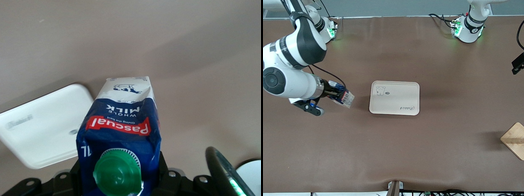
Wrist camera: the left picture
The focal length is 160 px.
Prompt: Can you tell if point (244, 9) is closer to the camera than the tray near (43, 127)? Answer in JSON.
Response: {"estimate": true}

Prompt: Say the depth of point (216, 100). (Unit: inches) Answer in JSON.
Response: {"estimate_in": 18}

Prompt: When you look at this picture and think about how far things are from the camera, which would you say is nearer, point (163, 12) or point (247, 95)? Answer in JSON.
Response: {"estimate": "point (163, 12)"}

